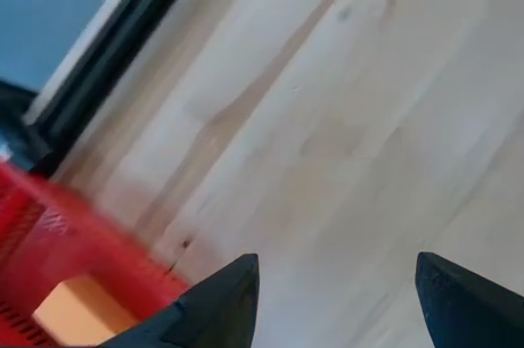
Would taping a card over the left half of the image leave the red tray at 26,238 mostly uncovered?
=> no
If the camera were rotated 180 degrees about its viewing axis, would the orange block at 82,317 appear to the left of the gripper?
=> no
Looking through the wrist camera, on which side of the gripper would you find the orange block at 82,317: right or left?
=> left
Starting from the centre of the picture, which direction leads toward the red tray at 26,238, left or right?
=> left
